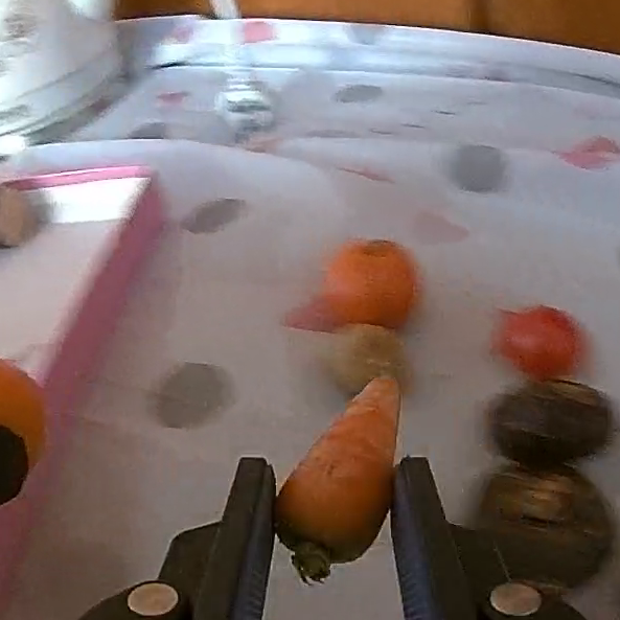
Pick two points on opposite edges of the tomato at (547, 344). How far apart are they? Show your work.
True span: about 3.5 cm
Opposite edges: (492, 344), (587, 344)
Span in pixels = 587 - 492 = 95 px
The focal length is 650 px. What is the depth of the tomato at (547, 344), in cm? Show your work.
Distance from the camera = focal length * true span / span in pixels = 650 * 3.5 / 95 = 23.9 cm
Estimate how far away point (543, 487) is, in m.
0.171
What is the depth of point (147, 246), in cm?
30.2
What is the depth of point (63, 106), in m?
0.427
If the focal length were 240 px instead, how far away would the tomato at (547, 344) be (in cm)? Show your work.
Distance from the camera = focal length * true span / span in pixels = 240 * 3.5 / 95 = 8.8 cm
